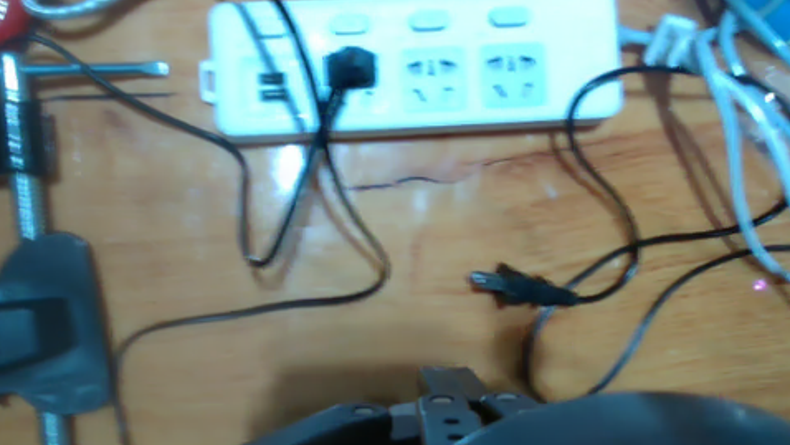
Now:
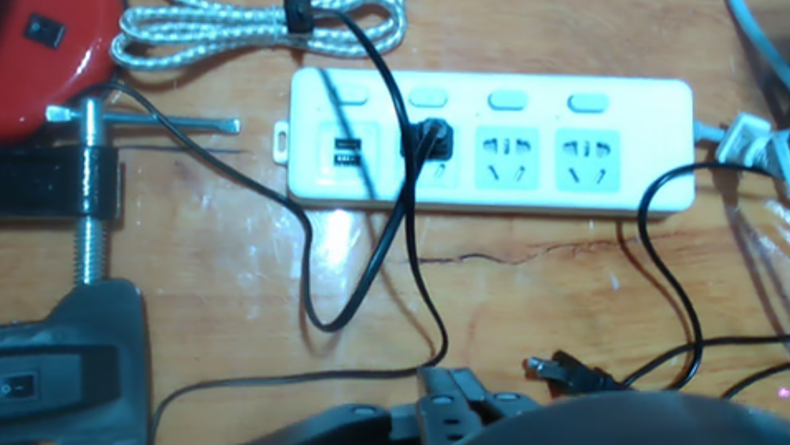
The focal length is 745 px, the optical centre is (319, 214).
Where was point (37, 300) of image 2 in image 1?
out of view
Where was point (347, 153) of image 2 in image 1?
[273, 87]
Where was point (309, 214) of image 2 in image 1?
[244, 152]
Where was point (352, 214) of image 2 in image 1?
[290, 147]
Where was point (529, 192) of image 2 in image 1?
[457, 112]
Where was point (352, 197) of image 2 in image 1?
[283, 132]
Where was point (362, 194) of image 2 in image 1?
[292, 128]
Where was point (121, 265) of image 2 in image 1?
[64, 218]
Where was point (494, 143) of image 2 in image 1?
[419, 65]
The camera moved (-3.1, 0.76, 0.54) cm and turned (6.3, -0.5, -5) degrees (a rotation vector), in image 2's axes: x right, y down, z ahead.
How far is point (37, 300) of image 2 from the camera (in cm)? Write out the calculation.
Same point in image 1: out of view, so can't triangulate
Estimated depth ~ 40.9 cm
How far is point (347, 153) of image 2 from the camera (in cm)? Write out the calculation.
Same point in image 1: (273, 87)
Lens distortion: small
With the camera's turn undone = (273, 87) rotated by (-6.3, 0.5, 5) degrees = (288, 167)
Parallax in x = 288 - 347 = -59 px
Pixels from centre = 288 - 319 = -31 px
Depth = (focal length * move right - pixels from centre * move ahead) / parallax = (745 * (-3.1) - (-31) * 0.54) / (-59) = (-2309.5 - (-16.74)) / (-59) = -2292.76 / (-59) = 38.9 cm
